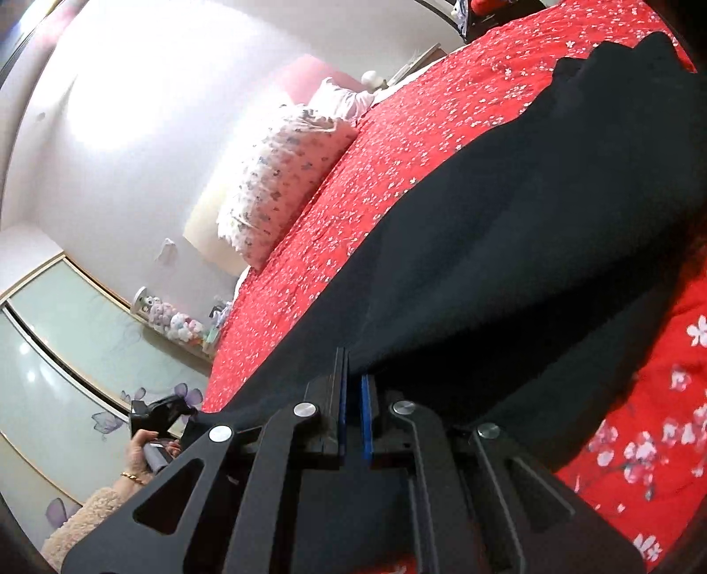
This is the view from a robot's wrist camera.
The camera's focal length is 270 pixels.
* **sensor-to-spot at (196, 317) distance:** 189.9cm
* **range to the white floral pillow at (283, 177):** 91.2cm
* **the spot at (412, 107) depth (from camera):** 46.9cm
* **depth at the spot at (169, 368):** 168.9cm
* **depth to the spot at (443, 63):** 50.7cm
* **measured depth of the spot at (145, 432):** 28.1cm
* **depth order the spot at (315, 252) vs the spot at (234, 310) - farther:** the spot at (234, 310)
